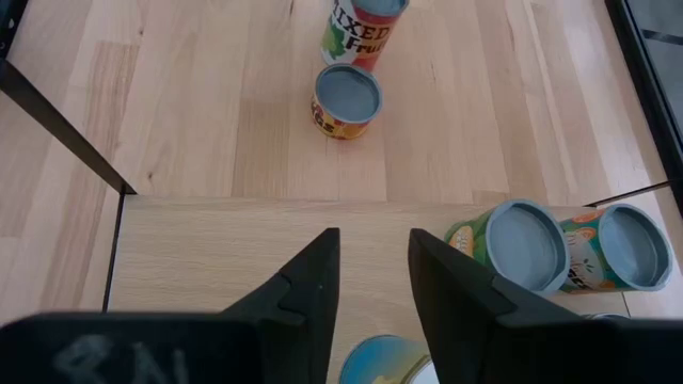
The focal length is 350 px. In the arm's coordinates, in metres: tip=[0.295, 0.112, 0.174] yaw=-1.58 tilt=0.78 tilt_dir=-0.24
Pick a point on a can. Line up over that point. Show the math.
Can: at (620, 249)
Spot straight below the gripper: (303, 300)
Error right in the image ≈ 0.218 m
Error up in the image ≈ 0.033 m
Image right, in the arm's axes = (cos(yaw), sin(yaw)) = (cos(-1.58), sin(-1.58)) = (-0.009, -1.000)
Image up, in the arm's axes = (-sin(yaw), cos(yaw)) = (1.000, -0.009)
Move = error right · image right + error up · image up = 0.218 · (-0.009, -1.000) + 0.033 · (1.000, -0.009) = (0.031, -0.218) m
New position = tip + move = (0.295, 0.112) + (0.031, -0.218) = (0.326, -0.106) m
Length of the move = √(0.031² + (-0.218)²) = 0.220 m
Lined up already (within 0.02 m)? 0.220 ≥ 0.02, so no
